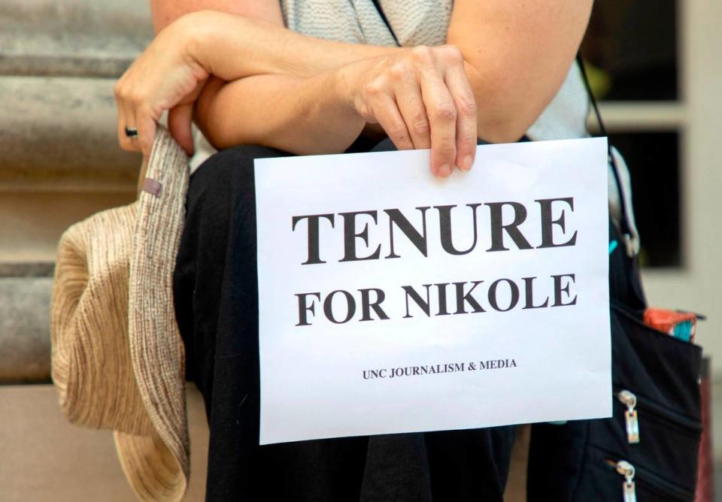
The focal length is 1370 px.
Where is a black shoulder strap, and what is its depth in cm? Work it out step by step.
Location: (608, 146)
Edges: (578, 52), (629, 234)
Size in the image = √((629 − 578)² + (234 − 52)²) = 189 px
Actual size ≈ 16.0 cm
Distance from the camera = focal length × actual size / size in the image = 1370 × 16.0 / 189 = 116.0 cm
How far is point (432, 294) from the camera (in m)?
0.94
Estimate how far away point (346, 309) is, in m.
0.93
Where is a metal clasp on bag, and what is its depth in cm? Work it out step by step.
Location: (630, 415)
Edges: (626, 390), (635, 443)
Size in the image = √((635 − 626)² + (443 − 390)²) = 54 px
Actual size ≈ 4.3 cm
Distance from the camera = focal length × actual size / size in the image = 1370 × 4.3 / 54 = 109.1 cm
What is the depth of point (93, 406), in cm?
112.0
